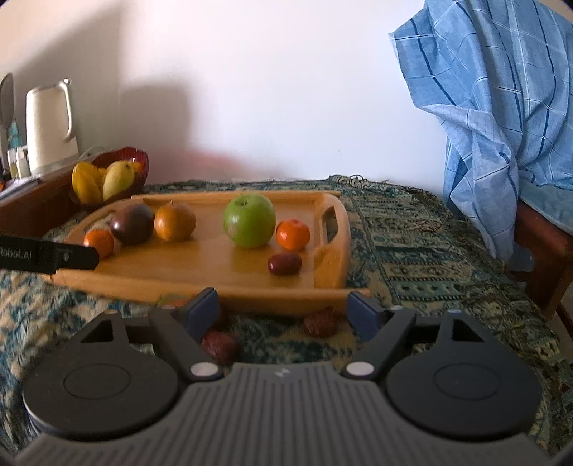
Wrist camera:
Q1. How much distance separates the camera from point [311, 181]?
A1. Roughly 59.7 cm

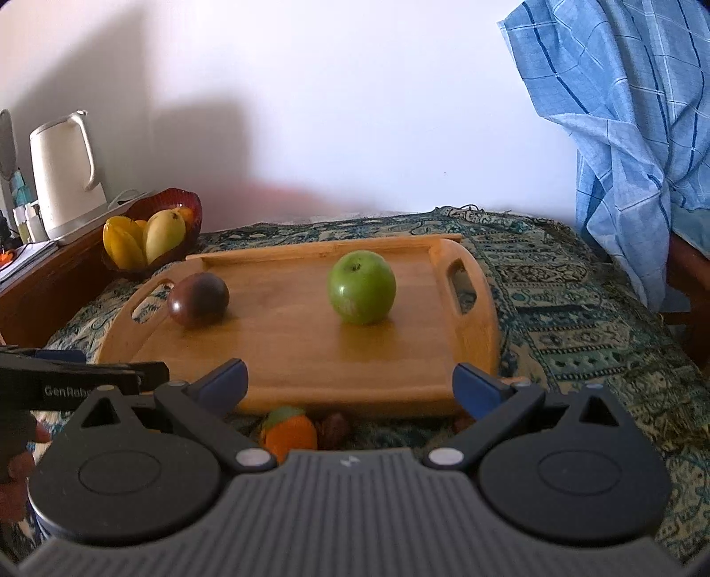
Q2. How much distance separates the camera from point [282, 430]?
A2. Roughly 16.9 cm

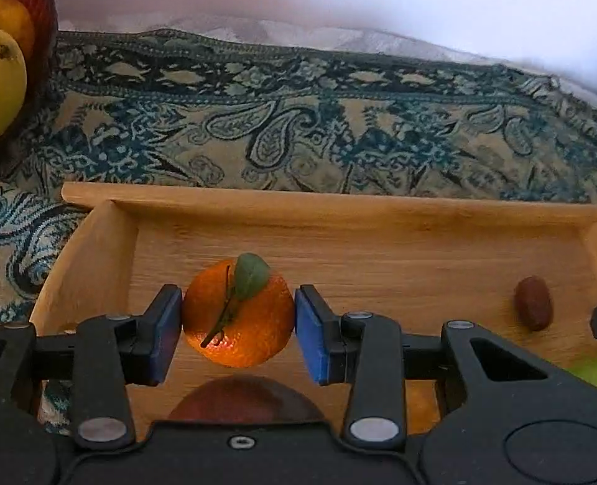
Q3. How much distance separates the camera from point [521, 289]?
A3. Roughly 24.5 cm

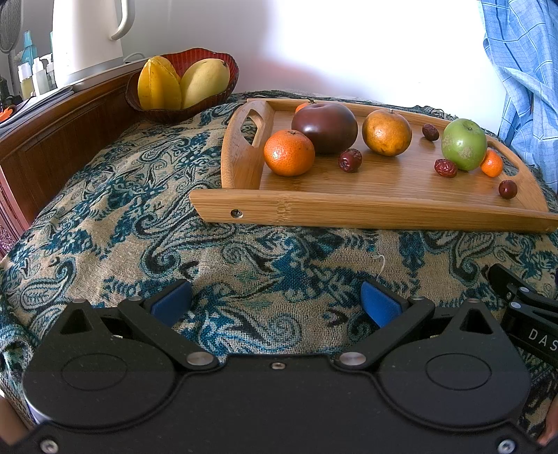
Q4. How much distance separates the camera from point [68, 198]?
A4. Roughly 23.7 cm

